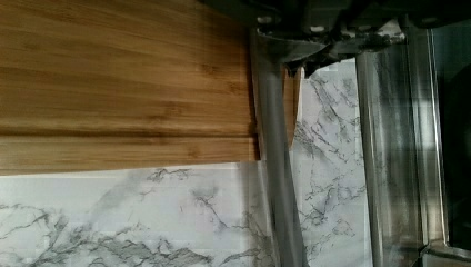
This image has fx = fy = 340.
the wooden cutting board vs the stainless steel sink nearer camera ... The wooden cutting board
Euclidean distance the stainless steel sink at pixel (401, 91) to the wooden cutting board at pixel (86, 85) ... 0.281m
